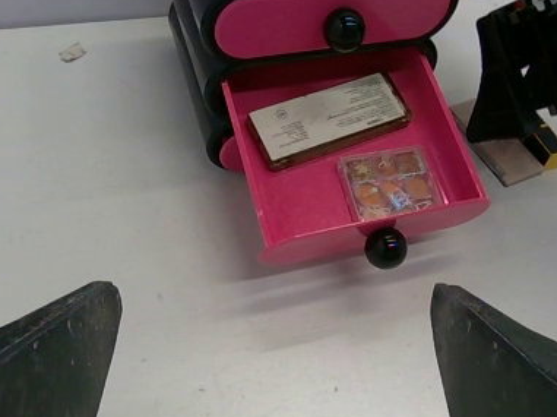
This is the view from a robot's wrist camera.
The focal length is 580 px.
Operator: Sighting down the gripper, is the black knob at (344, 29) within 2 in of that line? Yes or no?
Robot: No.
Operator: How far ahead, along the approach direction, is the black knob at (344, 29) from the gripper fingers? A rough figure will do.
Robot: ~28 cm.
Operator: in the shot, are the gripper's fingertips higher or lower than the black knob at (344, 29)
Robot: Lower.
